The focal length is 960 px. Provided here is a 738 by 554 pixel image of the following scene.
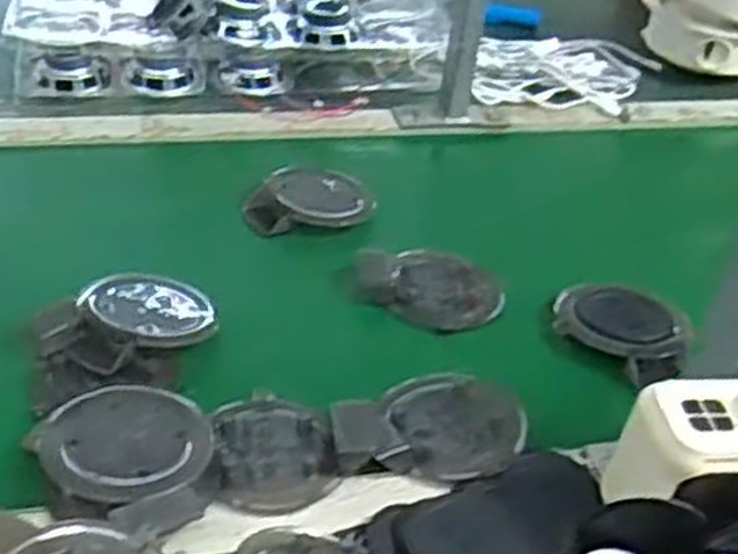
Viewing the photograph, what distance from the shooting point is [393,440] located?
540 mm

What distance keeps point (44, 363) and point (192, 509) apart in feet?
0.54

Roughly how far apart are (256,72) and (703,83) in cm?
49.4

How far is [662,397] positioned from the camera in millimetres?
482

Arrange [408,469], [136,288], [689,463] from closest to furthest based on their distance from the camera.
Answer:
[689,463] → [408,469] → [136,288]

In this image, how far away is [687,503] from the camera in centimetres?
47.4

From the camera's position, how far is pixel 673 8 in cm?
105.0

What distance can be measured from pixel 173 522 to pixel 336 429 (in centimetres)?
11.3

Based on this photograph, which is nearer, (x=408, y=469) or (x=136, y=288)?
(x=408, y=469)

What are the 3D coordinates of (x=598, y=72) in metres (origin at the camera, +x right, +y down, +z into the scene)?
(0.240, -0.215, 1.010)

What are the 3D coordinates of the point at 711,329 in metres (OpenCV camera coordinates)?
(0.177, 0.026, 0.516)

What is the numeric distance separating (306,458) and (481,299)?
213mm

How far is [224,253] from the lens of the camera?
28.00 inches

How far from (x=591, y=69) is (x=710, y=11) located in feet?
0.45

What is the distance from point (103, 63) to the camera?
87.8 cm

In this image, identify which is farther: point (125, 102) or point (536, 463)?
point (125, 102)

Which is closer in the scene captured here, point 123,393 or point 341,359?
point 123,393

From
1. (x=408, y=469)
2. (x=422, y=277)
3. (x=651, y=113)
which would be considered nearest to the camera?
(x=408, y=469)

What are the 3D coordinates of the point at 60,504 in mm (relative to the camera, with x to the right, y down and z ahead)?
(-157, 115, 488)

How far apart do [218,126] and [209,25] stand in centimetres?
12.5

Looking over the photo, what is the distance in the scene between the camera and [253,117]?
0.85 m

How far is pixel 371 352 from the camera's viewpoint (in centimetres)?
63.8

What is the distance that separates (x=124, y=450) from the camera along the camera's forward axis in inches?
19.81
